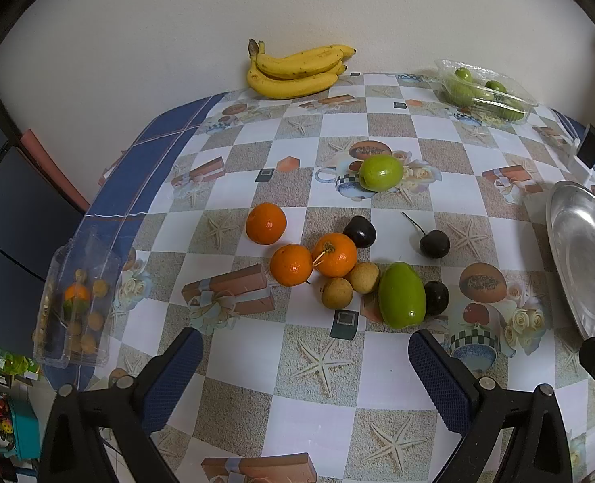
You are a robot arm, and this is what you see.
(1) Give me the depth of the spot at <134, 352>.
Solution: About 8.3 inches
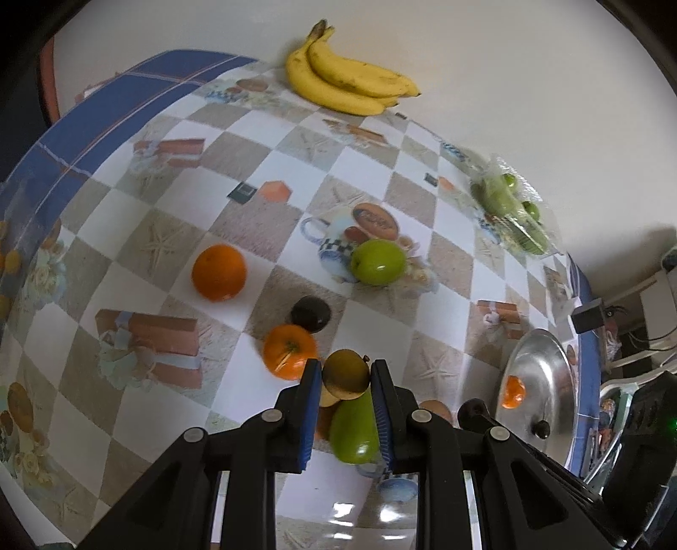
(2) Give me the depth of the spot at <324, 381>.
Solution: About 4.6 inches
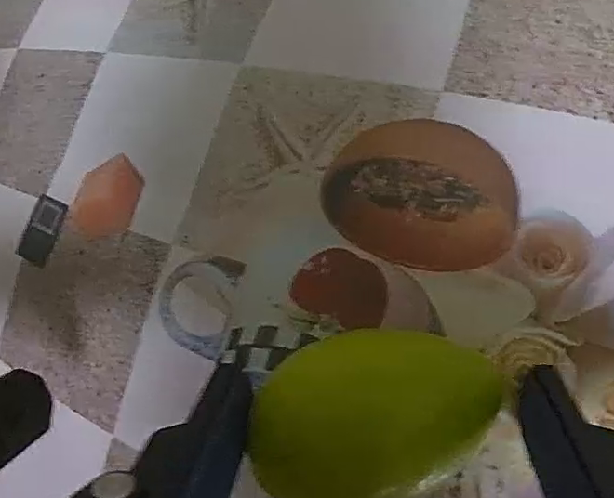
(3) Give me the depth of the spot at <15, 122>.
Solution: About 8.5 inches
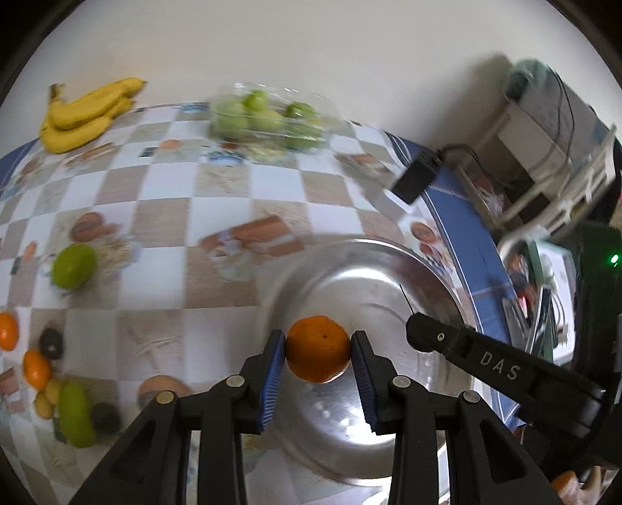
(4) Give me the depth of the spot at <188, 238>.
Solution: About 8.0 inches
